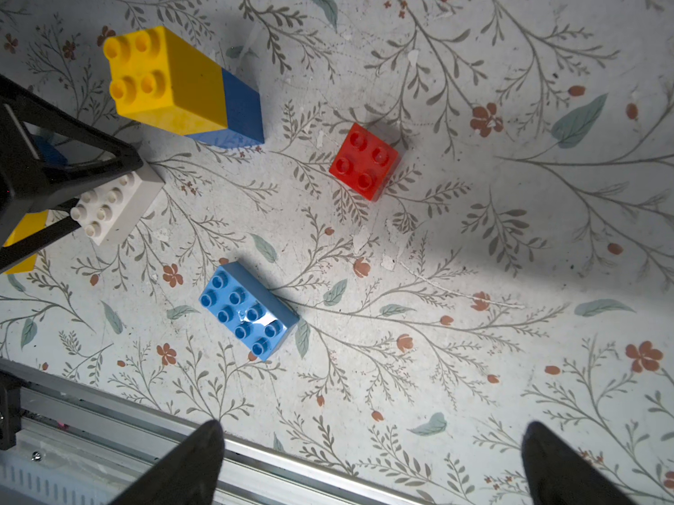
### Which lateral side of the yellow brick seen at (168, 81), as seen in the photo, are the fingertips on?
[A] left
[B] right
B

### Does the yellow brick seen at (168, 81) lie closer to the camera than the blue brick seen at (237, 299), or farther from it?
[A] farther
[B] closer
B

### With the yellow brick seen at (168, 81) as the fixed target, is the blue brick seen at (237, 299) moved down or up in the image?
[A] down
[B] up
B

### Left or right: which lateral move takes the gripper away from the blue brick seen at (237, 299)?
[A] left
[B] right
B

